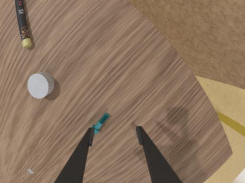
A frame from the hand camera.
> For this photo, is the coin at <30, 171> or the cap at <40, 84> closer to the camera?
The cap.
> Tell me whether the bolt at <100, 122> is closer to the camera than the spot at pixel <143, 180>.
Yes.
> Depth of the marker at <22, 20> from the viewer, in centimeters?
15.7 cm.
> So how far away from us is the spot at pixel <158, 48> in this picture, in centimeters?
21.7 cm.
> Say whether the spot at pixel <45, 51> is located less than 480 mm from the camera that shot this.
Yes.
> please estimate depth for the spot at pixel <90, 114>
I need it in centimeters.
23.1 cm.
